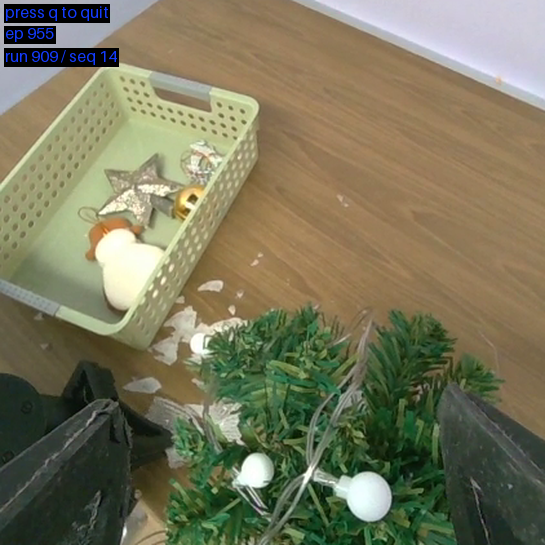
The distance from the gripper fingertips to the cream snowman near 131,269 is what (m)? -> 0.448
